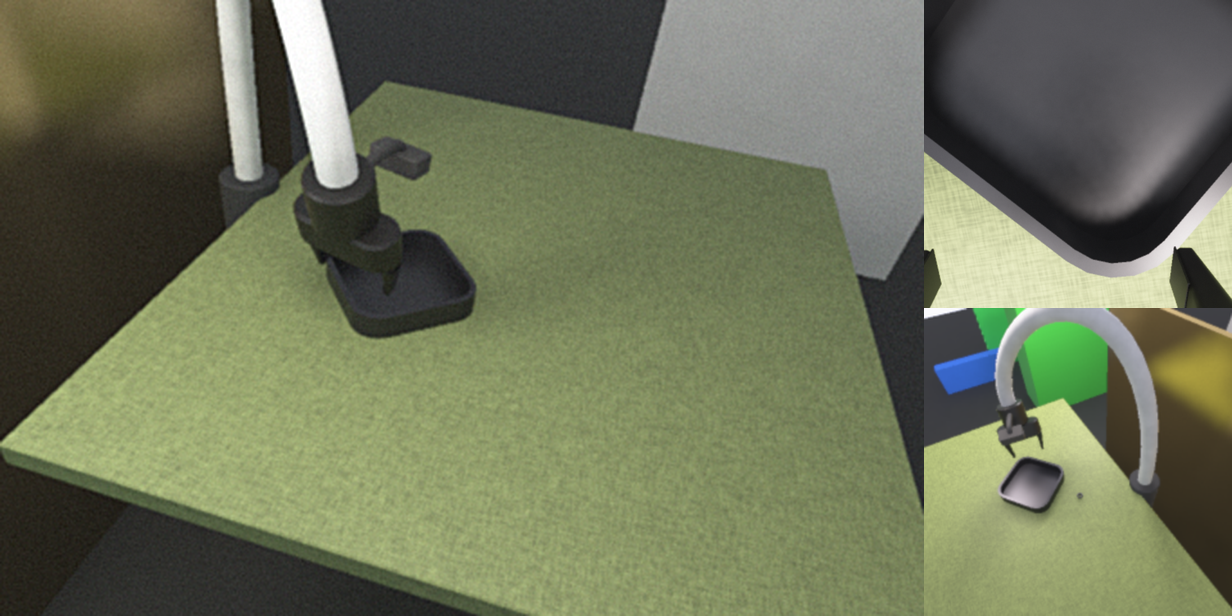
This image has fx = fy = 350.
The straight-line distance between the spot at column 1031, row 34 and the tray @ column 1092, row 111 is 5.1 centimeters.
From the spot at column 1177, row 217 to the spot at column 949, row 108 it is 13.3 centimeters.
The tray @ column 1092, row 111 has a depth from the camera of 18.6 centimeters.
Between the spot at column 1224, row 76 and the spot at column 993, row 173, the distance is 12.9 centimeters.
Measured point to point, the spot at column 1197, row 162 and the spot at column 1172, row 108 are 3.2 centimeters apart.
